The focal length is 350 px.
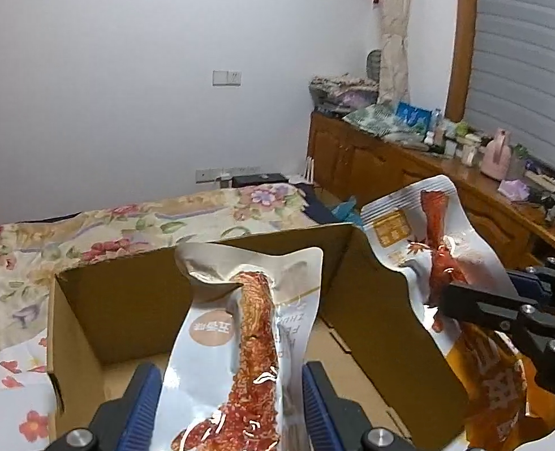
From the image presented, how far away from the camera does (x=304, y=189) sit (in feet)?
5.044

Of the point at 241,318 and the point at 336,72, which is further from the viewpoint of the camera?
the point at 336,72

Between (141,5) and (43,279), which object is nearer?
(43,279)

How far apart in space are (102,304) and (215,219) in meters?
0.962

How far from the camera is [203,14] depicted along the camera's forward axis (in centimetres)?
165.9

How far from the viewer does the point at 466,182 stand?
4.338ft

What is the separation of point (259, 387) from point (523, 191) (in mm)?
1565

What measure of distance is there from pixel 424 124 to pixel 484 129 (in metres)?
0.358

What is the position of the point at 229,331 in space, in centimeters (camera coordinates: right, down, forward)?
(-1.7, 3.9, 12.4)

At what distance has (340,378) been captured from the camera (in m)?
0.341

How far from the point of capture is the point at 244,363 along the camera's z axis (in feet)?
0.367

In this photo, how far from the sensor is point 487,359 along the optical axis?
5.60 inches

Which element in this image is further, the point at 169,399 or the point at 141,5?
the point at 141,5

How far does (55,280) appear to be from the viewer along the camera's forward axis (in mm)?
241

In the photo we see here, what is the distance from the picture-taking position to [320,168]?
7.462ft

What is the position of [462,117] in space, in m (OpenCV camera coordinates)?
(1.073, -0.654, 1.741)

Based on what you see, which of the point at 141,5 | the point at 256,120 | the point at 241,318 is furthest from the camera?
the point at 256,120

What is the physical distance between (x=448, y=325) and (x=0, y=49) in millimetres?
2045

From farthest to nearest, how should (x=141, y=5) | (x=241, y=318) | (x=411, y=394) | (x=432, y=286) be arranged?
(x=141, y=5)
(x=411, y=394)
(x=432, y=286)
(x=241, y=318)

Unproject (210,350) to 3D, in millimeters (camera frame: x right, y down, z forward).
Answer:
(-24, 45, 117)

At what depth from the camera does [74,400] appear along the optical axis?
0.610ft

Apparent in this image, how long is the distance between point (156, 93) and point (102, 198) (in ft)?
2.291

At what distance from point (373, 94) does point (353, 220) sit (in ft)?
2.697
